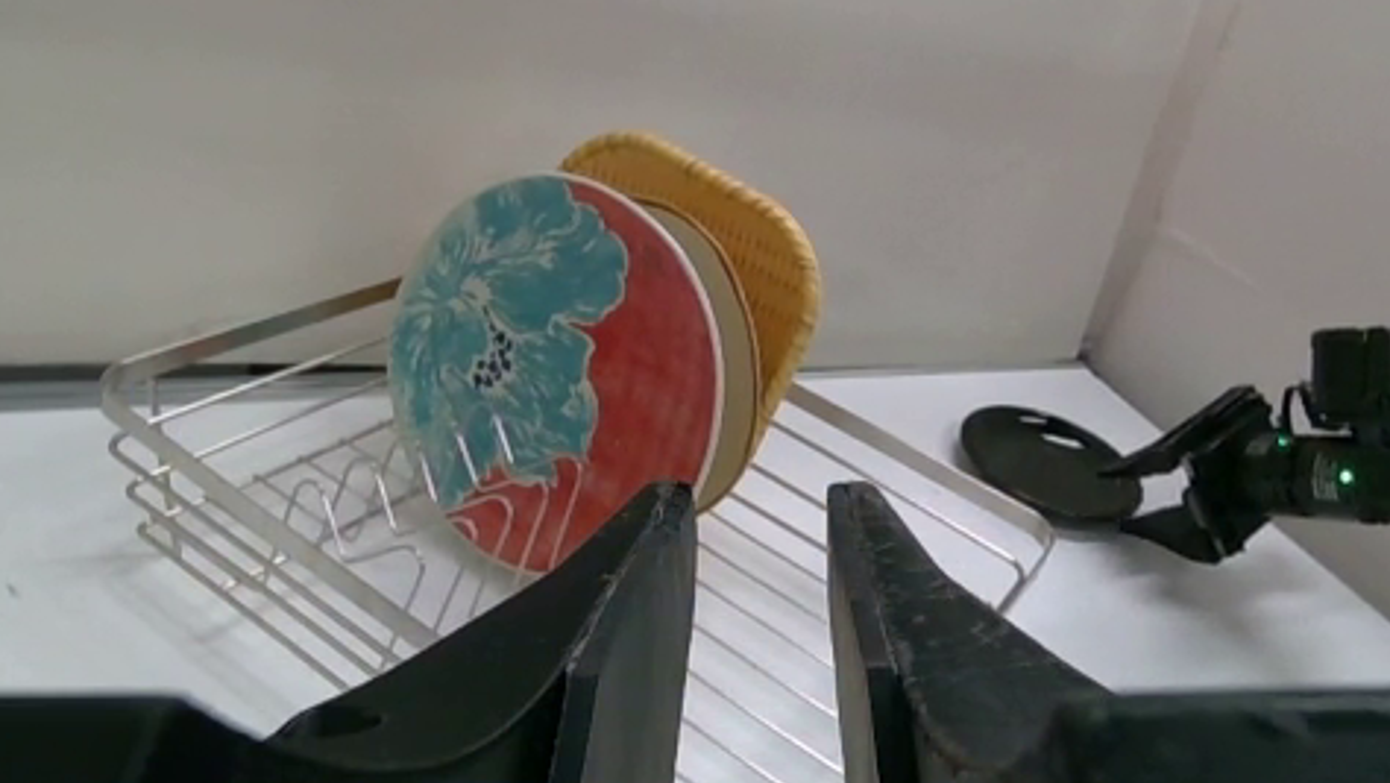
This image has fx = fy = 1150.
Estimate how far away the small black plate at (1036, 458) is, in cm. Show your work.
Actual span ≈ 14.8 cm
Edge pixels: (963, 422), (1137, 509)
Span in pixels = √((1137 − 963)² + (509 − 422)²) = 195 px
Depth = focal length × actual span ÷ span in pixels = 1150 × 14.8 ÷ 195 = 87.3 cm
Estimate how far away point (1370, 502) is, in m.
0.667
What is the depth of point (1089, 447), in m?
0.938
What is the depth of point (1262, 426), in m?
0.793
